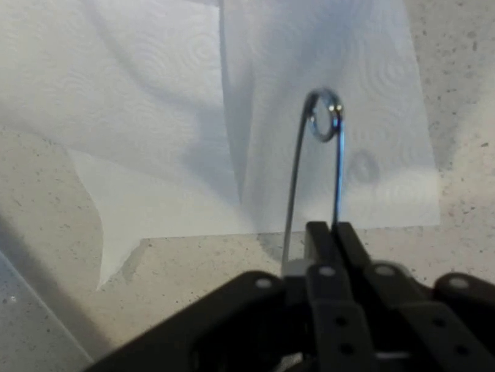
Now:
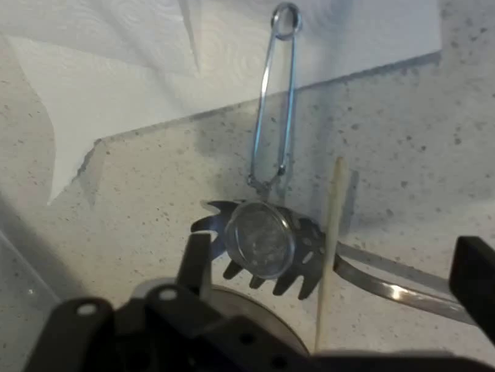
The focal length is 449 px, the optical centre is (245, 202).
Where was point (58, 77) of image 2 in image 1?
[111, 185]
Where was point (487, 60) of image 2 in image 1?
[475, 228]
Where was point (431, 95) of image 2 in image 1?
[431, 244]
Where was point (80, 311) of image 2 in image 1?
on the gripper
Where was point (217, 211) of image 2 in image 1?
hidden
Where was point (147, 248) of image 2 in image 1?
hidden
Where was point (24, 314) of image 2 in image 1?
[55, 367]
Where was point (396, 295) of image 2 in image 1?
out of view
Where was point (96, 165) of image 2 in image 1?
[137, 253]
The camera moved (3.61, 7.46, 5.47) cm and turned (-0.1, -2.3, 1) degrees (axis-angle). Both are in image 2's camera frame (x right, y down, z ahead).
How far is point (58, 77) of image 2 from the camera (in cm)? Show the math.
Same point in image 1: (111, 185)
Lens distortion: small
Without the rotation = (111, 185) rotated by (0.1, 2.3, -1) degrees = (130, 187)
Shift in y = 187 - 77 = 110 px
Pixels from centre = 187 - 202 = -15 px
Depth = (focal length × move down - pixels from centre × move ahead) / shift = (449 × 7.46 - (-15) × 5.47) / 110 = (3349.54 - (-82.05)) / 110 = 3431.59 / 110 = 31.2 cm
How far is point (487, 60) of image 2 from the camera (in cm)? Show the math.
Same point in image 1: (475, 228)
Lens distortion: small
Without the rotation = (475, 228) rotated by (0.1, 2.3, -1) degrees = (499, 224)
Shift in y = 224 - 60 = 164 px
Pixels from centre = 224 - 202 = 22 px
Depth = (focal length × move down - pixels from centre × move ahead) / shift = (449 × 7.46 - 22 × 5.47) / 164 = (3349.54 - 120.34) / 164 = 3229.2 / 164 = 19.7 cm
